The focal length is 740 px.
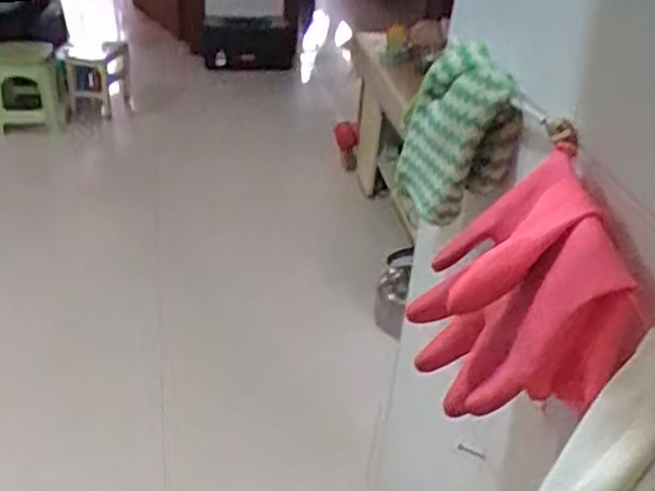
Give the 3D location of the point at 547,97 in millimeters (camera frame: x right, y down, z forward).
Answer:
(204, -137, 685)

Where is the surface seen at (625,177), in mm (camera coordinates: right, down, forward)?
(193, -44, 479)

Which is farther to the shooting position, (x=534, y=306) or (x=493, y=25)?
(x=493, y=25)

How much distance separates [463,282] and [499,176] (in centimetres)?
14.4

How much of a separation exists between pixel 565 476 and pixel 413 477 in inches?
28.29

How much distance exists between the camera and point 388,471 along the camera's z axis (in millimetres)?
1099

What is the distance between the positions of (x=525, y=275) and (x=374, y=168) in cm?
198.2

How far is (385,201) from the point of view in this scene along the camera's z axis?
257.9 centimetres

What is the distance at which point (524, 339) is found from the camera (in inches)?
19.07

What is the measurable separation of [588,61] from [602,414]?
0.223 metres

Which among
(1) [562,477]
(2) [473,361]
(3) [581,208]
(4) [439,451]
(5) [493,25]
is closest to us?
(1) [562,477]

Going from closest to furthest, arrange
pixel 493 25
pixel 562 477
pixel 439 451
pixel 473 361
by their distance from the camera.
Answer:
pixel 562 477, pixel 473 361, pixel 493 25, pixel 439 451

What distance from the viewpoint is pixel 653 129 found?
0.465 metres

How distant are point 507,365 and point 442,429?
580 millimetres

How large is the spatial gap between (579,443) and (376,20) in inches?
99.26

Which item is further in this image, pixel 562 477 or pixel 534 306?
pixel 534 306

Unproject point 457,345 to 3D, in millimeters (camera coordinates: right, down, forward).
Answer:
(93, 72, 533)

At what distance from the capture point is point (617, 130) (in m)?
0.472

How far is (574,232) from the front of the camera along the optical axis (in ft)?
1.506

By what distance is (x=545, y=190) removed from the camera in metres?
0.493

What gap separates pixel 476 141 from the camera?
0.600 meters

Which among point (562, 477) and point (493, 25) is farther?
point (493, 25)

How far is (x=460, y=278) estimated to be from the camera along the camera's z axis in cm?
49.6
